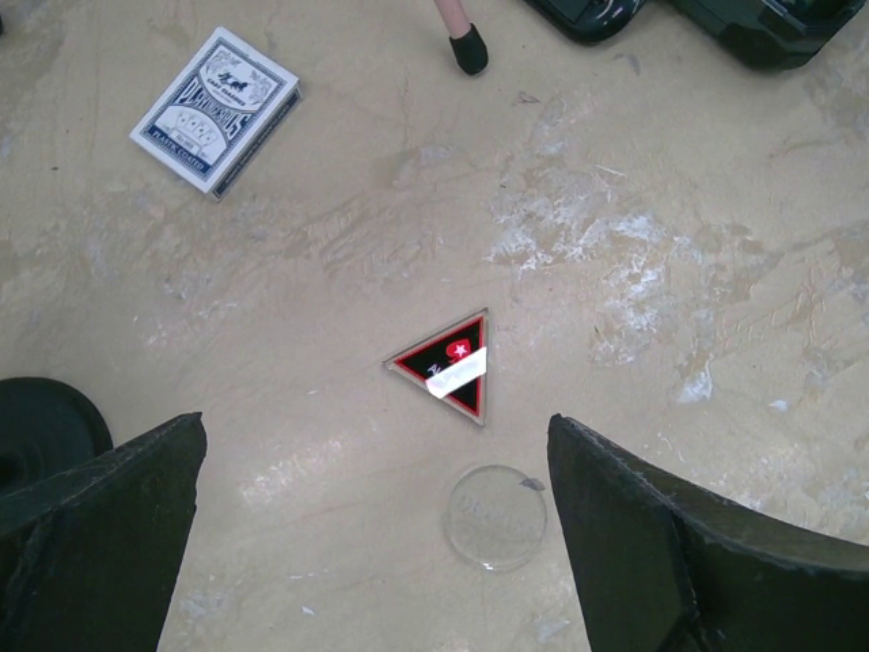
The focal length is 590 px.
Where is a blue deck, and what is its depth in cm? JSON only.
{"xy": [216, 109], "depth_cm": 35.8}
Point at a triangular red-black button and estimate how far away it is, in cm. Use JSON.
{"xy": [447, 367], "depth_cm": 34.1}
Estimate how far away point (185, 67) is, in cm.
38.3
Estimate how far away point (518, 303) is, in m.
0.35
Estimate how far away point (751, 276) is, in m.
0.35
